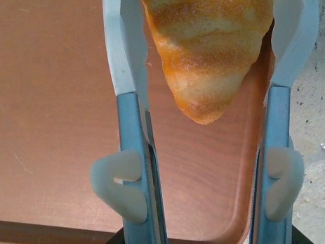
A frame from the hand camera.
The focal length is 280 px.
### At what distance from the camera does the golden ridged plastic croissant seen at (207, 58) appear? Tell me briefly.
12.7 cm, roughly.

### To aim at the golden ridged plastic croissant seen at (207, 58), where should the TCP go, across and up or down? Tell me briefly.
Approximately 0.1 cm to the left and 4.8 cm up.

